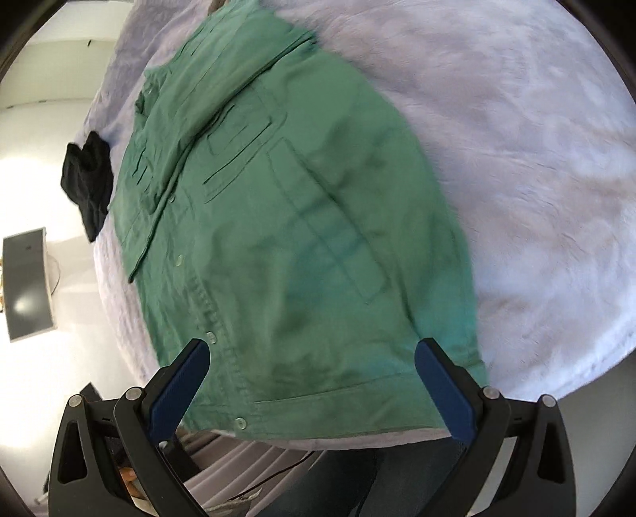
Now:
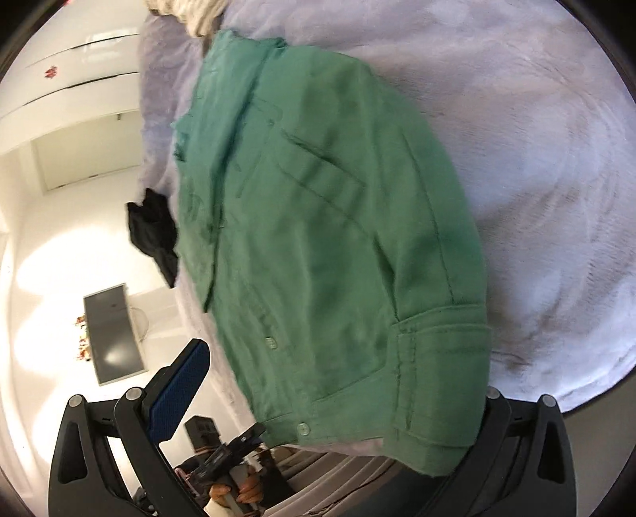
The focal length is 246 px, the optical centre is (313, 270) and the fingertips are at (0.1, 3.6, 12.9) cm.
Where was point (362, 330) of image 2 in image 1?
[329, 357]
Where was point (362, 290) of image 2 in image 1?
[333, 326]
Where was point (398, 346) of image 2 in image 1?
[365, 377]
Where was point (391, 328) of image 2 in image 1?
[362, 363]
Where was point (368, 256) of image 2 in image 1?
[347, 300]
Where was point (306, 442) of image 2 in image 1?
[243, 435]
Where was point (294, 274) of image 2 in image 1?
[260, 289]
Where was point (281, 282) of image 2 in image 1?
[244, 291]
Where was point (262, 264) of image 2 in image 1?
[223, 267]
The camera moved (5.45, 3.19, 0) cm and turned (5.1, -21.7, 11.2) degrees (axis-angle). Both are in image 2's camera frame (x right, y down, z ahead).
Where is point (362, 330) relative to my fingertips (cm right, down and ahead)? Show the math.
Same point in image 1: (329, 357)
Lens distortion: small
With the camera's turn undone = (329, 357) rotated by (-5.1, 21.7, -11.2) degrees = (455, 379)
Disparity in x = 455 - 362 = 93 px
Pixels from centre = 455 - 313 = 142 px
Depth = (focal length · move right - pixels from centre · move ahead) / disparity = (246 · 5.45 - 142 · 0) / 93 = (1340.7 - 0) / 93 = 1340.7 / 93 = 14.4 cm
Right of the camera = (x - centre x) · depth / focal length = (362 - 313) · 14.4 / 246 = 2.9 cm
Down from the camera = (y - centre y) · depth / focal length = (330 - 270) · 14.4 / 246 = 3.5 cm
Offset = (right, down, depth) - fingertips = (2.9, 3.5, 14.4) - (0.1, 3.6, 12.9) = (2.8, -0.1, 1.5) cm
Between the fingers? maybe
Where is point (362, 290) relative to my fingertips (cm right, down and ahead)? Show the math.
Same point in image 1: (333, 326)
Lens distortion: small
With the camera's turn undone = (333, 326) rotated by (-5.1, 21.7, -11.2) degrees = (451, 342)
Disparity in x = 451 - 362 = 89 px
Pixels from centre = 451 - 313 = 138 px
Depth = (focal length · move right - pixels from centre · move ahead) / disparity = (246 · 5.45 - 138 · 0) / 89 = (1340.7 - 0) / 89 = 1340.7 / 89 = 15.1 cm
Right of the camera = (x - centre x) · depth / focal length = (362 - 313) · 15.1 / 246 = 3.0 cm
Down from the camera = (y - centre y) · depth / focal length = (290 - 270) · 15.1 / 246 = 1.2 cm
Offset = (right, down, depth) - fingertips = (3.0, 1.2, 15.1) - (0.1, 3.6, 12.9) = (2.9, -2.4, 2.2) cm
Between the fingers? no
